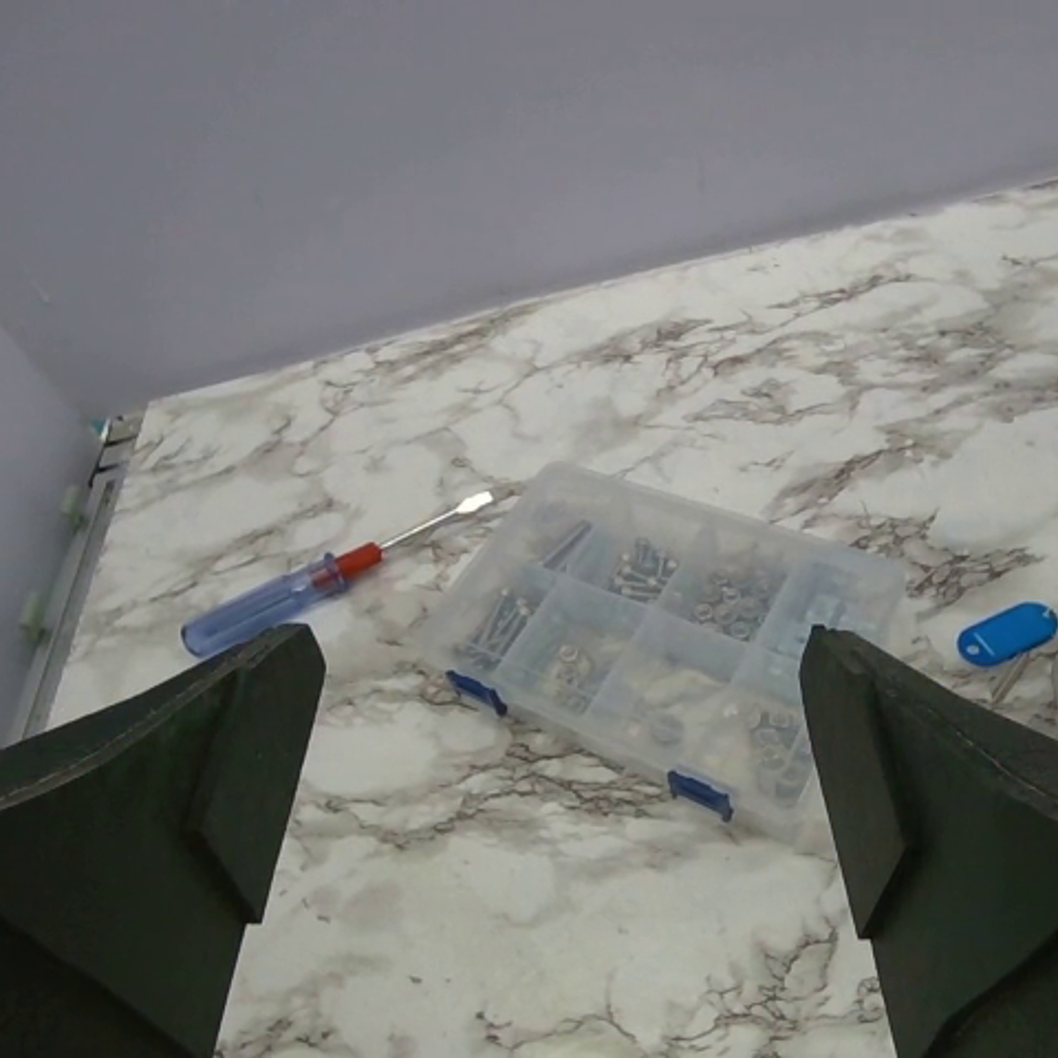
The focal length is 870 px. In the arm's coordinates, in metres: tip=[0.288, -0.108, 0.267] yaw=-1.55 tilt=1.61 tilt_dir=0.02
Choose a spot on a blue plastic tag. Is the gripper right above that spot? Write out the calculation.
Blue plastic tag: pixel (1023, 627)
Where the gripper would land: (698, 1019)
Offset right in the picture ≈ 0.167 m
Offset up in the picture ≈ 0.158 m
Picture right, in the arm's axes = (cos(yaw), sin(yaw)) = (cos(-1.55), sin(-1.55)) = (0.021, -1.000)
Picture up, in the arm's axes = (-sin(yaw), cos(yaw)) = (1.000, 0.021)
Move = offset right · picture right + offset up · picture up = 0.167 · (0.021, -1.000) + 0.158 · (1.000, 0.021) = (0.162, -0.164) m
New position = tip + move = (0.288, -0.108) + (0.162, -0.164) = (0.450, -0.272) m
Distance to move = √(0.162² + (-0.164)²) = 0.231 m
Lined up (within 0.02 m)? 0.231 ≥ 0.02, so no
